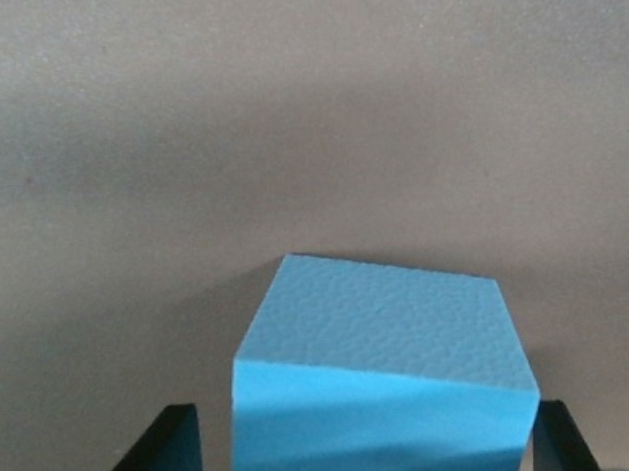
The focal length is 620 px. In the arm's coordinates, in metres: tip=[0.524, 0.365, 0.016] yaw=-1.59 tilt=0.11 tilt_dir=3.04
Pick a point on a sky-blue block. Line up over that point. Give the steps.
Sky-blue block: at (372, 431)
Spot straight below the gripper: (367, 419)
Gap right in the picture ≈ 0.005 m
Gap up in the picture ≈ 0.022 m
Picture right, in the arm's axes = (cos(yaw), sin(yaw)) = (cos(-1.59), sin(-1.59)) = (-0.019, -1.000)
Picture up, in the arm's axes = (-sin(yaw), cos(yaw)) = (1.000, -0.019)
Move = gap right * picture right + gap up * picture up = 0.005 * (-0.019, -1.000) + 0.022 * (1.000, -0.019) = (0.022, -0.005) m
Goal = tip + move = (0.524, 0.365) + (0.022, -0.005) = (0.546, 0.360) m
Distance to move = sqrt(0.022^2 + (-0.005)^2) = 0.023 m
Lined up to begin with (within 0.02 m)? 0.023 >= 0.02, so no
